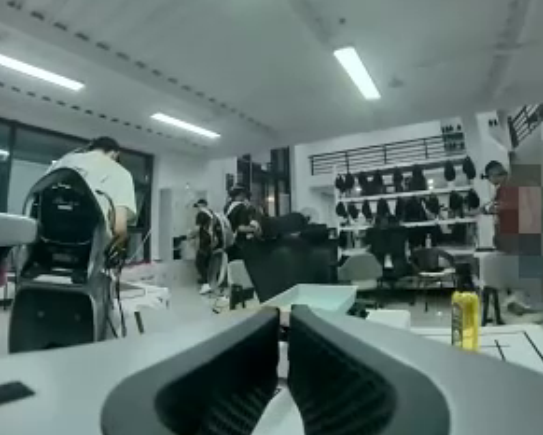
3D dist the yellow bottle at (461, 318) to the surface at (55, 239) - 139 cm.
estimated 3D distance, the surface at (111, 77) to the surface at (439, 47) - 379 cm.
the surface at (293, 135) depth value - 429 cm.
